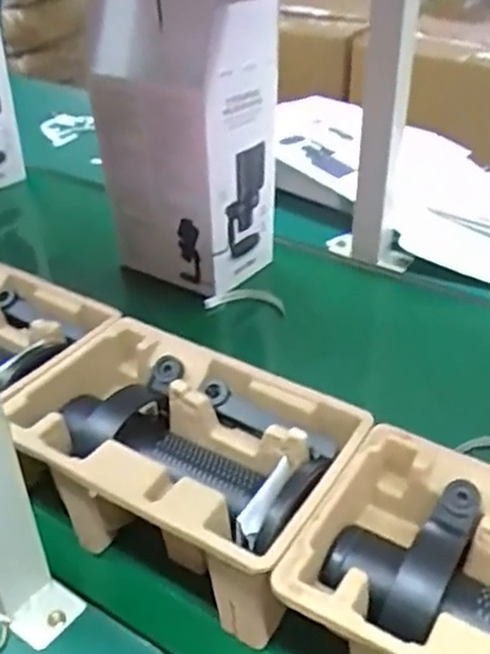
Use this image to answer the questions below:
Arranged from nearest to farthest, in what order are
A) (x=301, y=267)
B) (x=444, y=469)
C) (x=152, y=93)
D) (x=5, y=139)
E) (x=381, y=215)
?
1. (x=444, y=469)
2. (x=152, y=93)
3. (x=381, y=215)
4. (x=301, y=267)
5. (x=5, y=139)

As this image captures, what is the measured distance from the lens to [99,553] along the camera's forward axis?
0.51 meters

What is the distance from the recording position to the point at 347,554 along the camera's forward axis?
39.9 centimetres

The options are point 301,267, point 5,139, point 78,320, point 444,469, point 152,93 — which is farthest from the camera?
point 5,139

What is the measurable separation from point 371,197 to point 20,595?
522 millimetres

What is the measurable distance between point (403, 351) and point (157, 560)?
1.191ft

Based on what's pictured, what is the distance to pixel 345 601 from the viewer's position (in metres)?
0.35

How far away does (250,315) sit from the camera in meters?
0.79

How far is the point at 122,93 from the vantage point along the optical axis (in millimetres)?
688

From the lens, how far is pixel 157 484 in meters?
0.41

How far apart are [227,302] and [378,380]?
0.616 ft

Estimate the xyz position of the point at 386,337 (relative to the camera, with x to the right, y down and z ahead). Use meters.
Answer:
(0.155, 0.011, 0.743)

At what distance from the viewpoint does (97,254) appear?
3.604ft

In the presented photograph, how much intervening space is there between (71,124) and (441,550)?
1.14 m

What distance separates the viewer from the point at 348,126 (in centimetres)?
98.1

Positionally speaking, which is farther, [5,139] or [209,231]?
[5,139]

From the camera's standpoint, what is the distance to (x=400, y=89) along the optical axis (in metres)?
0.68

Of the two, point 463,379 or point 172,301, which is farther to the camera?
point 172,301

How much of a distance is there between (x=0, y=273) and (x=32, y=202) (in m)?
0.52

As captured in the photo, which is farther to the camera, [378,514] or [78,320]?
[78,320]

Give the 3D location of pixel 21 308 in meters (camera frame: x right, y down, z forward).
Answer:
(-0.196, -0.016, 0.613)

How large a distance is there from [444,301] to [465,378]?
8.5 centimetres

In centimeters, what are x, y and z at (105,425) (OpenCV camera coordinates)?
(-9.8, 6.9, 48.8)
